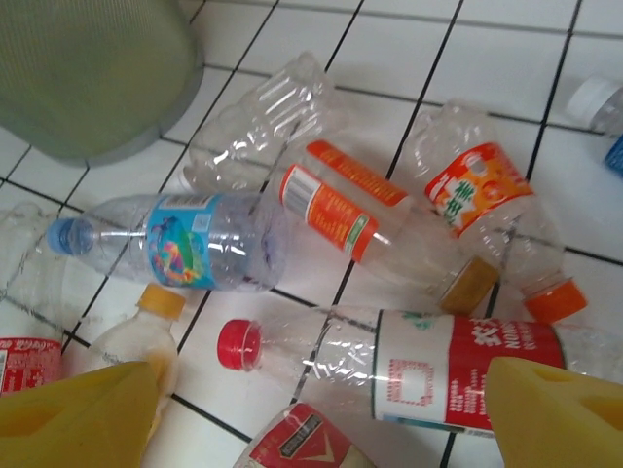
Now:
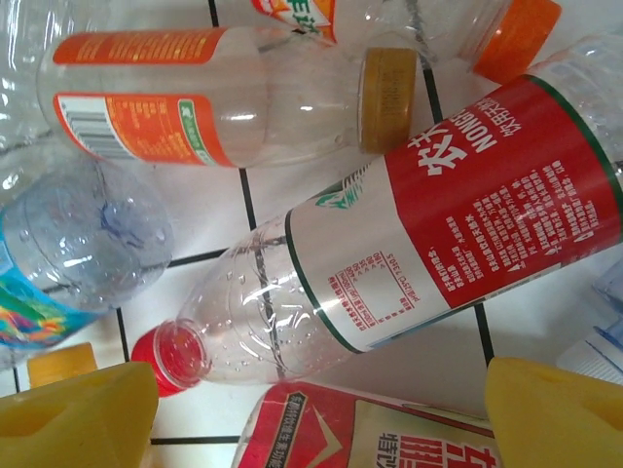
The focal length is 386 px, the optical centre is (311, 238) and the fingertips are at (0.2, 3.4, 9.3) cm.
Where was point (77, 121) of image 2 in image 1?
[294, 183]
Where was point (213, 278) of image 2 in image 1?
[300, 318]
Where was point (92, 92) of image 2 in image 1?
[316, 176]
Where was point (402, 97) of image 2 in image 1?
[480, 291]
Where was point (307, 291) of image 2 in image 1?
[375, 358]
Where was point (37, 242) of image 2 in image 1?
[229, 228]
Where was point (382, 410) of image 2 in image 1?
[362, 458]
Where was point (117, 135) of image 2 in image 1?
[310, 204]
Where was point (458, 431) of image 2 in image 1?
out of view
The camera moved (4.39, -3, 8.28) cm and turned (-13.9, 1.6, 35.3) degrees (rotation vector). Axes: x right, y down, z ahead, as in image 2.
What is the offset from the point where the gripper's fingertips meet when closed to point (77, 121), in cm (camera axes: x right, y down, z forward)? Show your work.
Match in image 1: (294, 183)
Lens distortion: small
With the camera's turn undone = (294, 183) rotated by (13.9, -1.6, -35.3) degrees = (223, 113)
Disparity in x = 223 − 77 = 146 px
Pixels from centre = 223 − 311 = -88 px
Depth = (focal length × move right − pixels from centre × move ahead) / disparity = (386 × 4.39 − (-88) × 8.28) / 146 = (1694.54 − (-728.64)) / 146 = 2423.18 / 146 = 16.6 cm
Right of the camera ≈ -10.2 cm
Down from the camera ≈ -5.1 cm
Offset = (right, down, depth) − fingertips = (-10.2, -5.1, 16.6) − (0.2, 3.4, 9.3) = (-10.4, -8.5, 7.3) cm
Between the fingers? no
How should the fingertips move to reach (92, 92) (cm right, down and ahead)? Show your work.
Match in image 1: (316, 176)
Lens distortion: small
With the camera's turn undone = (316, 176) rotated by (13.9, -1.6, -35.3) degrees = (237, 93)
Disparity in x = 237 − 92 = 145 px
Pixels from centre = 237 − 311 = -74 px
Depth = (focal length × move right − pixels from centre × move ahead) / disparity = (386 × 4.39 − (-74) × 8.28) / 145 = (1694.54 − (-612.72)) / 145 = 2307.26 / 145 = 15.9 cm
Right of the camera = (x − centre x) × depth / focal length = (92 − 311) × 15.9 / 386 = -9.0 cm
Down from the camera = (y − centre y) × depth / focal length = (92 − 238) × 15.9 / 386 = -6.0 cm
Offset = (right, down, depth) − fingertips = (-9.0, -6.0, 15.9) − (0.2, 3.4, 9.3) = (-9.2, -9.4, 6.6) cm
Between the fingers? no
